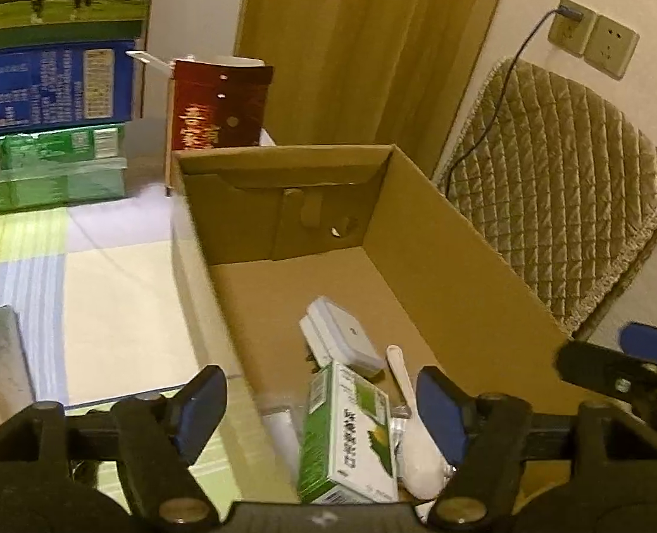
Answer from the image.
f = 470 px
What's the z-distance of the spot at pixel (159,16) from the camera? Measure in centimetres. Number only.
109.5
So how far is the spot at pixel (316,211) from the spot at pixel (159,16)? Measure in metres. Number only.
1.001
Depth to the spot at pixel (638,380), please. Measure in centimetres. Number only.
15.7
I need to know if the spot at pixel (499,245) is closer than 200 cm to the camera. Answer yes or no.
yes
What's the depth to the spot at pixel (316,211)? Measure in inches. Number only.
17.9
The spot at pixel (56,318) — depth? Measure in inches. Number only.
14.3
